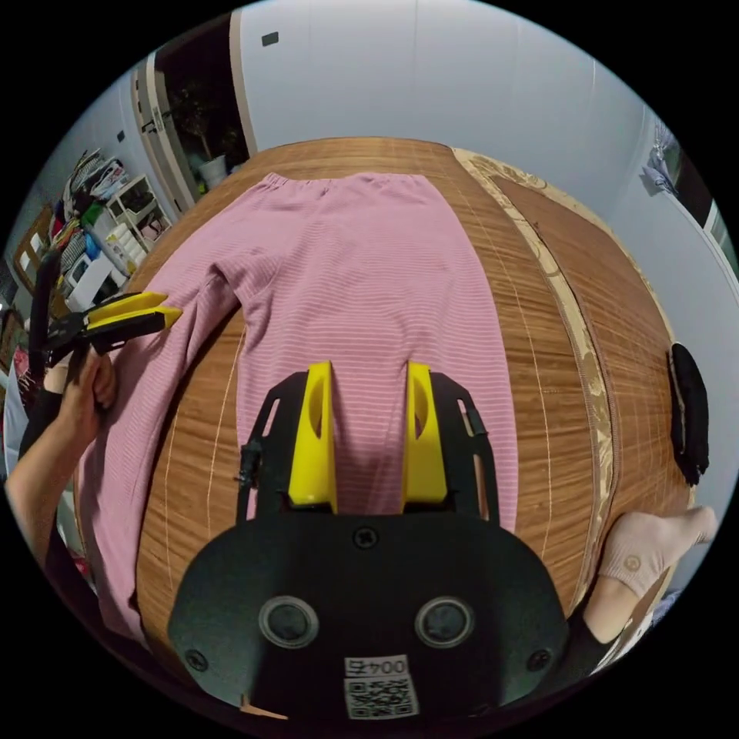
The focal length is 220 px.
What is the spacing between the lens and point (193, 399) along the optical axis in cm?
18.5

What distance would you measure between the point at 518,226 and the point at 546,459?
0.435 meters

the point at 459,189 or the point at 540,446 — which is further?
the point at 459,189

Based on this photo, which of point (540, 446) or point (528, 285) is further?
point (528, 285)

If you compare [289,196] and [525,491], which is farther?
[289,196]

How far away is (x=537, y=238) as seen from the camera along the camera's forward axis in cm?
30.4

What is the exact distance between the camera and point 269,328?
7.82 inches

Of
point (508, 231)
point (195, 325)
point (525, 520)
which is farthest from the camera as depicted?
point (508, 231)

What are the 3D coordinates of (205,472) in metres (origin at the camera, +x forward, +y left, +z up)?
(0.159, 0.156, -0.093)

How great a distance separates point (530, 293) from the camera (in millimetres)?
234

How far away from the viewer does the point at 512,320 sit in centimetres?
21.6

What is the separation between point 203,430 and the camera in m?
0.173

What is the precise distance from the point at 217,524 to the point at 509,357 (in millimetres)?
333

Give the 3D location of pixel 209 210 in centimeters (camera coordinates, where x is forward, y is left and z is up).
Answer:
(35.0, 39.3, 40.7)

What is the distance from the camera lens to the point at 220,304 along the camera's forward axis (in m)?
0.203

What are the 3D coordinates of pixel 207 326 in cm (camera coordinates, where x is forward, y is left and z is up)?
(19.7, 17.9, 5.3)

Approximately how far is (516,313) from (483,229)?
18.8cm

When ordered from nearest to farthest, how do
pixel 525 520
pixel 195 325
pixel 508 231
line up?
pixel 525 520
pixel 195 325
pixel 508 231

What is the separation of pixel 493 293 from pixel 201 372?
1.165 feet

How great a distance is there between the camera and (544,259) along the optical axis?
274 mm

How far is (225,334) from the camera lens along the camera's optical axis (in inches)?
8.32

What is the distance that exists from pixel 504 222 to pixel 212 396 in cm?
54.8

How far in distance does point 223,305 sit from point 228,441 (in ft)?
0.489
